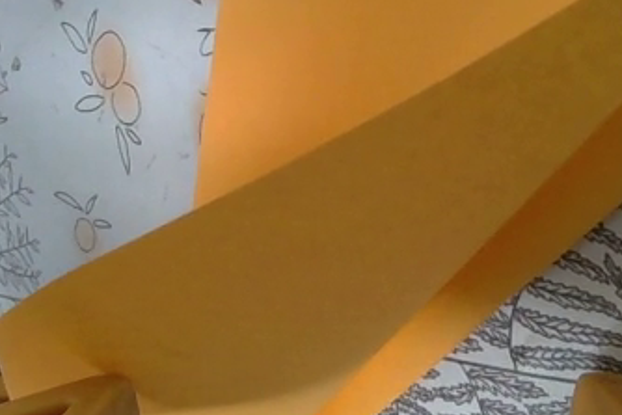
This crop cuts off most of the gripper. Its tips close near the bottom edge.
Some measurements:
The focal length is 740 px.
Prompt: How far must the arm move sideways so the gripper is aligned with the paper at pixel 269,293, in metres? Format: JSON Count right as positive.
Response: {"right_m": -0.010}

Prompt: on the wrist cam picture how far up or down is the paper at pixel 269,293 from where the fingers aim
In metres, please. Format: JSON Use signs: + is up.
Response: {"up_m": 0.017}

